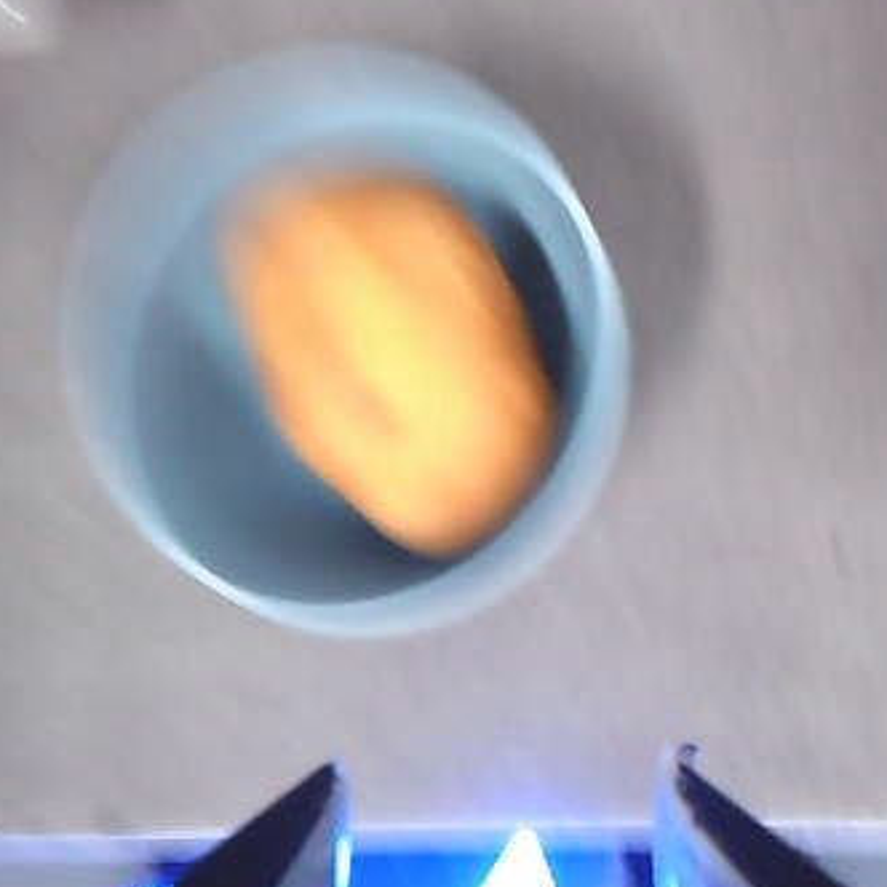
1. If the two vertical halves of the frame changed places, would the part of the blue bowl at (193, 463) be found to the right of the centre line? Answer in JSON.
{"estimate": "yes"}
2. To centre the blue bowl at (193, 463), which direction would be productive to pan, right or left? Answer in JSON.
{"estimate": "left"}
